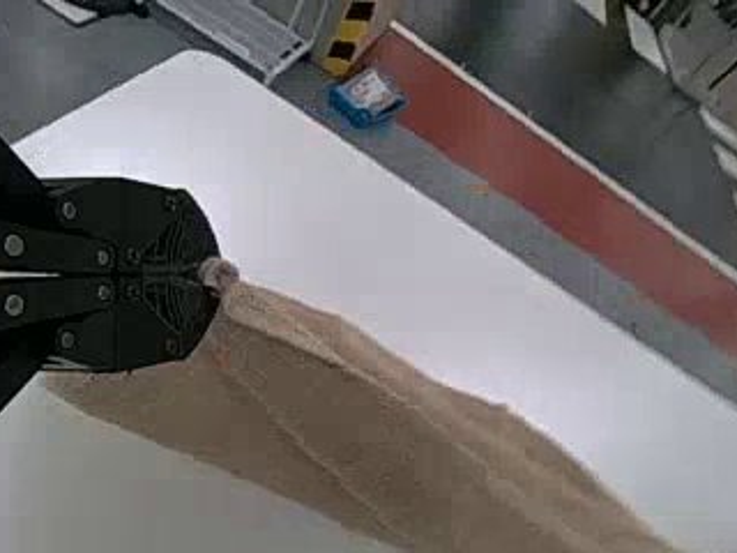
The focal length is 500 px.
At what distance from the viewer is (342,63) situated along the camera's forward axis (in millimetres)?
2196

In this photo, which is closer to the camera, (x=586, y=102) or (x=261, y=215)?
(x=261, y=215)

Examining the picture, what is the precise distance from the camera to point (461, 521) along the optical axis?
1.228ft

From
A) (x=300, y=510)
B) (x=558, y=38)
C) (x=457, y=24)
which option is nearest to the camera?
(x=300, y=510)

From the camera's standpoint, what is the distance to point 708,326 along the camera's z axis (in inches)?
102.42

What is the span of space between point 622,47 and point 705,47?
124.27 inches

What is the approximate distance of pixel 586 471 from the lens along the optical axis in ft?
1.502

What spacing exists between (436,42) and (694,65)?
5553mm

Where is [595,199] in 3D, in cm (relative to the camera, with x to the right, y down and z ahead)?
(131.1, -44.5, 282.2)

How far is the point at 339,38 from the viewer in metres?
2.104

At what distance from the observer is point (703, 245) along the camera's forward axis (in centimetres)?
323.6

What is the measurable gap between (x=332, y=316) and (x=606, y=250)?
97.17 inches

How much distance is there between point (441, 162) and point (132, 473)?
2086 millimetres

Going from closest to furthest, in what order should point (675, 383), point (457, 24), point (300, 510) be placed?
point (300, 510), point (675, 383), point (457, 24)

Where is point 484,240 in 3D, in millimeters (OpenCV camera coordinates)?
(149, -46, 634)

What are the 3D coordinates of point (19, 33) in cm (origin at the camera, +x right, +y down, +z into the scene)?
(-107.6, -75.1, 156.3)

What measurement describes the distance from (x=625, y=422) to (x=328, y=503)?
1.256 feet

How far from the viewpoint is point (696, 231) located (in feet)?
10.896

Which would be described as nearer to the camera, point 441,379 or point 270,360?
point 270,360

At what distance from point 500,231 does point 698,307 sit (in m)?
1.387

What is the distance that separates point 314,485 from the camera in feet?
1.194

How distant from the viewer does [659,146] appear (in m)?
4.041

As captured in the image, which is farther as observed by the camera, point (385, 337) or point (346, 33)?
point (346, 33)
